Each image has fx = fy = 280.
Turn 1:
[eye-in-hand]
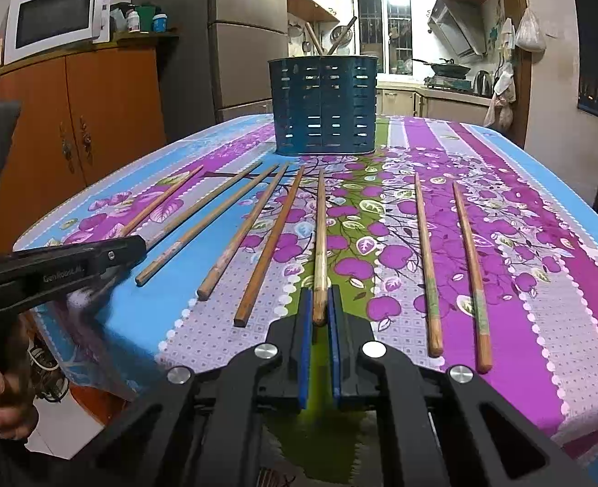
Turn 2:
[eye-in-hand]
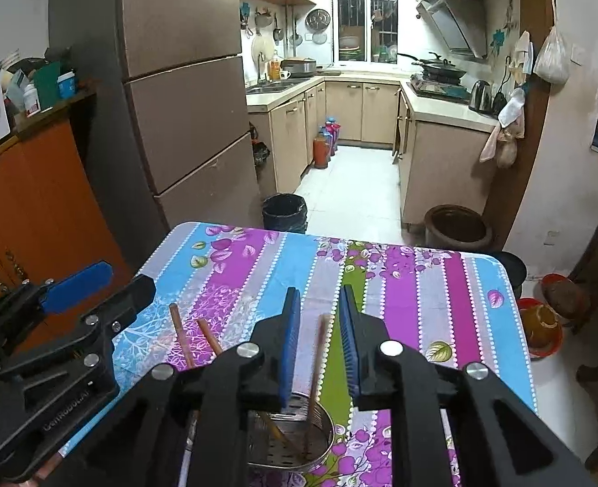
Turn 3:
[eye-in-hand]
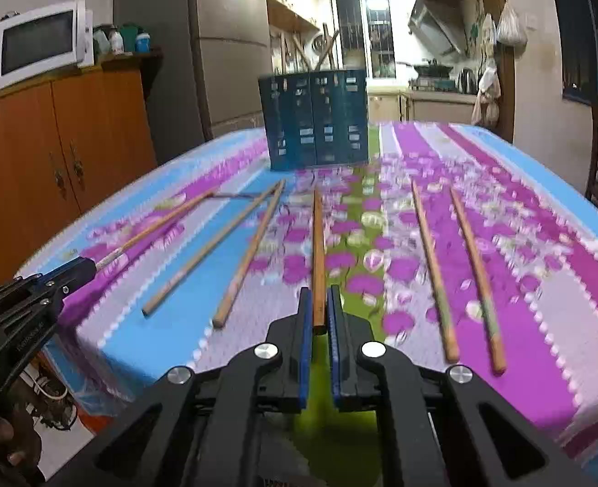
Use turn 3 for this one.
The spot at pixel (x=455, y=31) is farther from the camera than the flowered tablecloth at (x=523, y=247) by 52.7in.
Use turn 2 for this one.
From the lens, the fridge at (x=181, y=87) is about 28.1in away.
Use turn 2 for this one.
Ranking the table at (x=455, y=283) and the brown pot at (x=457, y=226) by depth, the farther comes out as the brown pot.
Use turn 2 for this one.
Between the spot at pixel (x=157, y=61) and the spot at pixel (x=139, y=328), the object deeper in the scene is the spot at pixel (x=157, y=61).
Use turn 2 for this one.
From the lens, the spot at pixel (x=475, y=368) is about 2.5in away.
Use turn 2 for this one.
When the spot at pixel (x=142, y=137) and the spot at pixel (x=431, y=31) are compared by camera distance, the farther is the spot at pixel (x=431, y=31).
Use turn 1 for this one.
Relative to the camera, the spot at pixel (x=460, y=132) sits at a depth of 20.8in.
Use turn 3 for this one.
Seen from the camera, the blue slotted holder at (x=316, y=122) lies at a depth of 13.9in.
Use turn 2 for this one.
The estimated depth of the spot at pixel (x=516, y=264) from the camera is 44.8in.
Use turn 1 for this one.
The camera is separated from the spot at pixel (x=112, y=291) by 6.6in.
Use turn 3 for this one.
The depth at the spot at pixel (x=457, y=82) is 67.2in.
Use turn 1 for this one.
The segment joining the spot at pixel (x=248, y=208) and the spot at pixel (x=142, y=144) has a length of 36.5in.
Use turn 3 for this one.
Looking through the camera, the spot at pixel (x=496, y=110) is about 45.1in away.
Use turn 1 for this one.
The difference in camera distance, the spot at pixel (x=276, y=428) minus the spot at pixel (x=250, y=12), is -30.5in.
